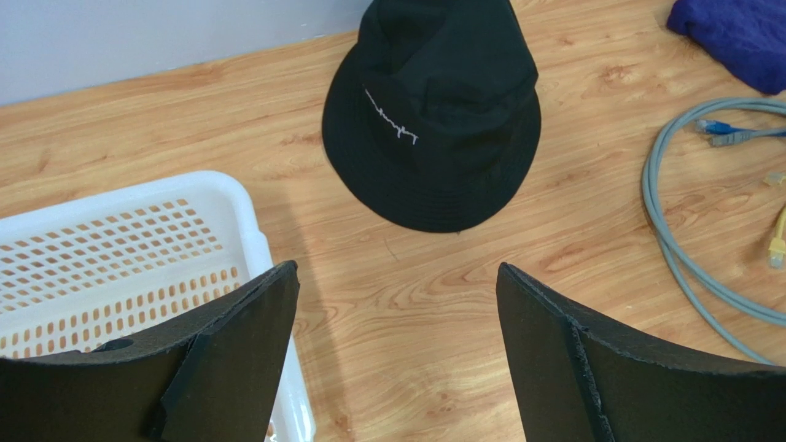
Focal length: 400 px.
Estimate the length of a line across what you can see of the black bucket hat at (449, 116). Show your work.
True size: about 24.3 cm
Edges: (323, 116), (540, 116)
Apparent size = 540 - 323 = 217 px
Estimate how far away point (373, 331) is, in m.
0.370
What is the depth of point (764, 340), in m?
0.384
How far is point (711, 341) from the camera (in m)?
0.382
